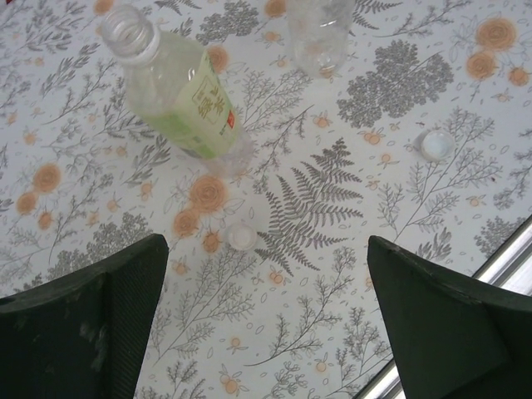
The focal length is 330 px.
(1) If this photo were flipped horizontally, would the yellowish bottle near (174, 91) appear on the left or right side of the gripper?
Solution: Right
(2) If both were identical tools, which would look larger to this wrist camera, the yellowish bottle near (174, 91) or the white cap near (241, 236)?
Solution: The yellowish bottle
(3) Which side should I shove the yellowish bottle near (174, 91) from, left or right, so it slides out of the frame across the closer side edge?
Solution: Right
(4) Were both items moved onto the same ray from the camera without changing their distances, which would be the occluder, the yellowish bottle near (174, 91) or the white cap near (241, 236)?
Solution: The yellowish bottle
